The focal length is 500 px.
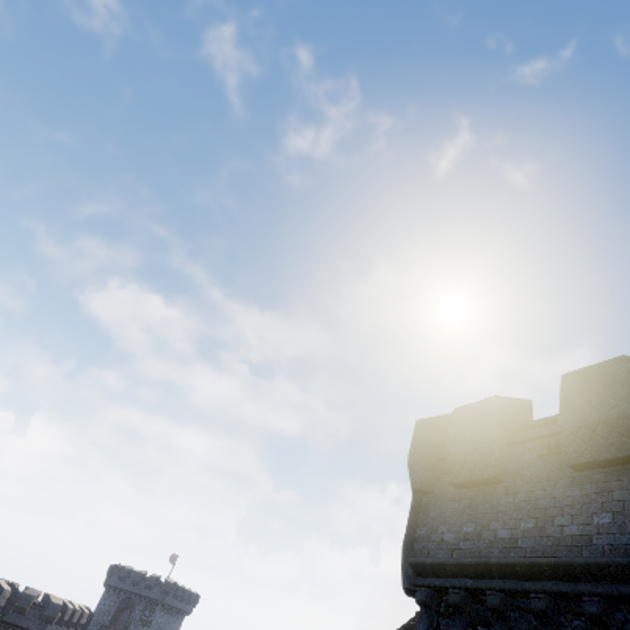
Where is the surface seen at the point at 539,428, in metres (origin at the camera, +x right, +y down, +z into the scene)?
(4.71, 2.37, 9.91)

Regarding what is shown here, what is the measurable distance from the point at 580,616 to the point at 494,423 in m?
3.70

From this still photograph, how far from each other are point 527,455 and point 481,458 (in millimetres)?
935

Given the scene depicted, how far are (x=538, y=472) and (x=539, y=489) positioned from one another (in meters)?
0.35

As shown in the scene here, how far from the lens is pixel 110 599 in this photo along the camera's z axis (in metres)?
82.2

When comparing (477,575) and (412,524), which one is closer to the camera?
(477,575)

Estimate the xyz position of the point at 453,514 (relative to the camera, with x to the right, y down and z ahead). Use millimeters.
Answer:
(3100, 4362, 10683)

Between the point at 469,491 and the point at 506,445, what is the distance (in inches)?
51.6

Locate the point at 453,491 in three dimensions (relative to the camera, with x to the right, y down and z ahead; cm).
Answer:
(321, 399, 1106)

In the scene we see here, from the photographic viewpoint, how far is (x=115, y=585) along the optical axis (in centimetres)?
8286

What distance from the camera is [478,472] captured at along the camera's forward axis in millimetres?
10238

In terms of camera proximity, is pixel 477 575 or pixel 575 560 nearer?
pixel 575 560

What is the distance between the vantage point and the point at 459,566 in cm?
978

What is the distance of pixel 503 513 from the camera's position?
9525mm

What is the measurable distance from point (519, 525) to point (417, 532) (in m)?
2.93

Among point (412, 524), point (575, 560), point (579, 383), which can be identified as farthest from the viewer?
point (412, 524)

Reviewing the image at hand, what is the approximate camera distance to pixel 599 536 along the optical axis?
300 inches

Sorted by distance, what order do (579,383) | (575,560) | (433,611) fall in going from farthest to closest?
(433,611) → (579,383) → (575,560)

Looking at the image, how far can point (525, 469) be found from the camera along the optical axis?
9.61 metres

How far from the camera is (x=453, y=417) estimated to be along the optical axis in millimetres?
11616

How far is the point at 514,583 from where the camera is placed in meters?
8.60

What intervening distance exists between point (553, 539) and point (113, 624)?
89.9 meters

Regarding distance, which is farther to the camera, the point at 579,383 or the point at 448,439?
the point at 448,439
